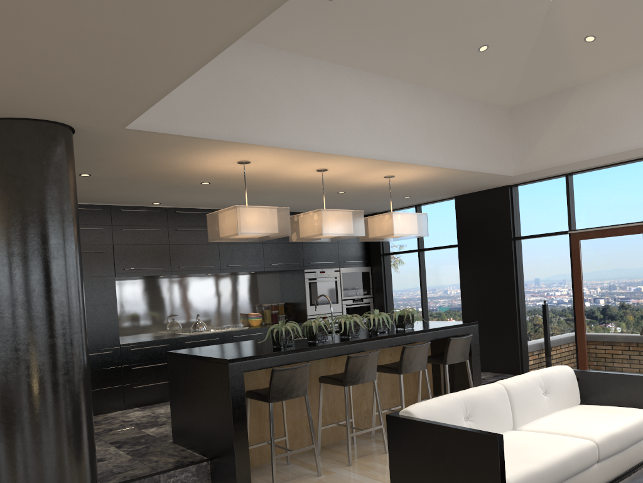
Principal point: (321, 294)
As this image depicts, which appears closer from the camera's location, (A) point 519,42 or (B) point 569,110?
(A) point 519,42

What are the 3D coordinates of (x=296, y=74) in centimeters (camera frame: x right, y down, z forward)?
(-21, -186, 470)

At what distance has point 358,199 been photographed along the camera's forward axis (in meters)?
7.64

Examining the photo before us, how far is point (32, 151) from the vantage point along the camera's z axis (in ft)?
11.4

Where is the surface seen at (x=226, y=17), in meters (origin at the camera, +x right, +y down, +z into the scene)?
(-0.40, -1.17, 2.35)

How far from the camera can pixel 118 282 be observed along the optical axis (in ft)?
24.5

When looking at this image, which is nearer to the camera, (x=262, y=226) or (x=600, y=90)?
(x=262, y=226)

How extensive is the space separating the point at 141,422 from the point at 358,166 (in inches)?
141

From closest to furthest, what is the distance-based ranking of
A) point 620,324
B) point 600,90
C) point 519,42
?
1. point 519,42
2. point 600,90
3. point 620,324

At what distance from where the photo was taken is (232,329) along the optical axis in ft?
25.7

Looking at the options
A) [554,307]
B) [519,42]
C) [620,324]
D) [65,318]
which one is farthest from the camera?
[554,307]

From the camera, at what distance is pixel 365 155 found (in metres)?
5.16

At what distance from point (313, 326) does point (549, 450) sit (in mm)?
2309

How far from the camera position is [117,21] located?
232 cm

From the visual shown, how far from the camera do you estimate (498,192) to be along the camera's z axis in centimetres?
742

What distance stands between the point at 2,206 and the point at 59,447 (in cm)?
154

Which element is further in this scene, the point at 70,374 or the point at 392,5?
the point at 392,5

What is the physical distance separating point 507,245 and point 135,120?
5.19 m

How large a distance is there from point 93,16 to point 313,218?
10.4 ft

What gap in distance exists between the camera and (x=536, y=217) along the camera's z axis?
280 inches

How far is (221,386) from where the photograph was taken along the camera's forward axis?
14.1 feet

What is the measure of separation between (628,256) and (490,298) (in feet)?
6.09

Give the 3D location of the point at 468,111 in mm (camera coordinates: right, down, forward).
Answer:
(1637, -2032, 6161)
